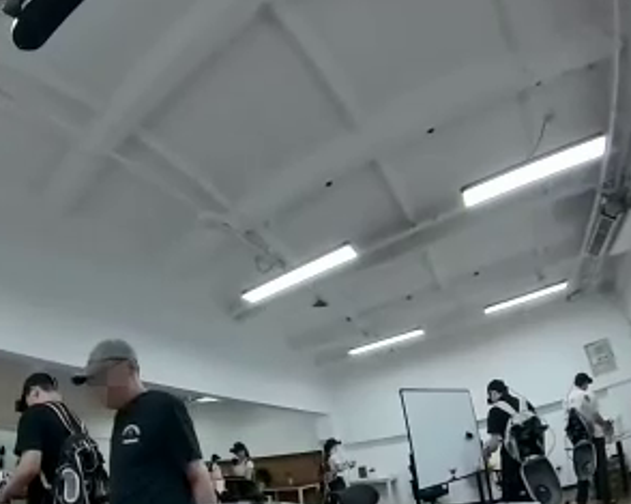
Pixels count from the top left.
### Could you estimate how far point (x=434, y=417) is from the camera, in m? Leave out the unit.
2.69

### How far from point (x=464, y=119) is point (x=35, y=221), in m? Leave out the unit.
4.13

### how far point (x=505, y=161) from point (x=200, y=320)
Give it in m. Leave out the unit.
4.01

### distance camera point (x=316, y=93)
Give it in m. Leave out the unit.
2.69

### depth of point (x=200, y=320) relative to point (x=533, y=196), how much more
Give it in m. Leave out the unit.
0.58

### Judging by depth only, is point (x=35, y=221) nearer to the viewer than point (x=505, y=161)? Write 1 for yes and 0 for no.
1

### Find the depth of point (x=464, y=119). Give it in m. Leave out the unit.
2.89

